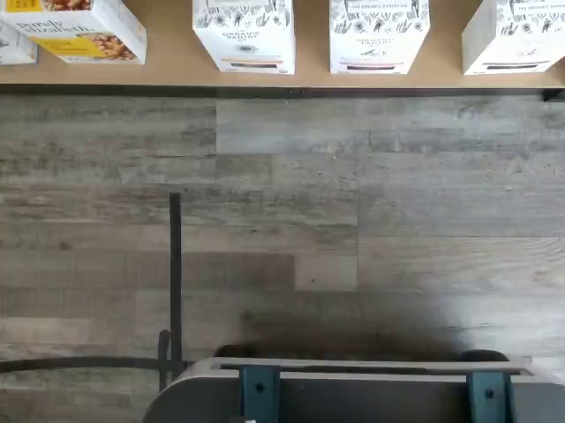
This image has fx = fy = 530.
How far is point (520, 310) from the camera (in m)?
0.876
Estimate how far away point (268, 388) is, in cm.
55.9
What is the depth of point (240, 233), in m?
0.918
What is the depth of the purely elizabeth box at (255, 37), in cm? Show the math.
True size ≈ 12.6 cm
Opposite edges: (199, 37), (294, 37)
Size in the image = 294 - 199 = 95 px
Depth = focal length · true size / size in the image = 530 · 12.6 / 95 = 70.3 cm
